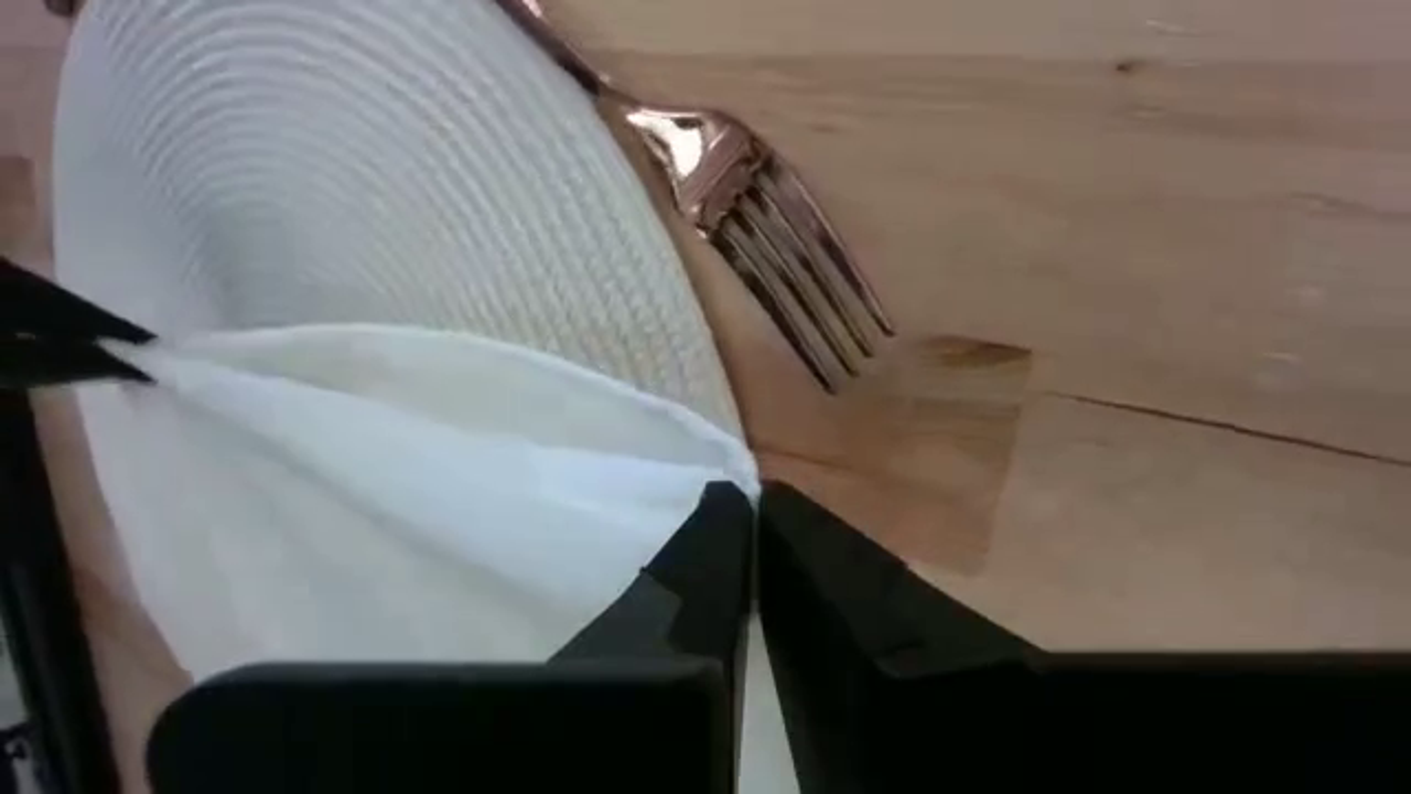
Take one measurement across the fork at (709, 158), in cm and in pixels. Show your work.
Real size ≈ 2.1 cm
Endpoints: (671, 191), (747, 127)
Size in pixels = √((747 − 671)² + (191 − 127)²) = 99 px
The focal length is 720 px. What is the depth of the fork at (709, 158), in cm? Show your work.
Depth = focal length × real size / size in pixels = 720 × 2.1 / 99 = 15.3 cm
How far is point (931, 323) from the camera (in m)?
0.130
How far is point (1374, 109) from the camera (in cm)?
9.4
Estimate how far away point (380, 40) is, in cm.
18.5
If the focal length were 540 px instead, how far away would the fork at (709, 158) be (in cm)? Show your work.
Depth = focal length × real size / size in pixels = 540 × 2.1 / 99 = 11.5 cm
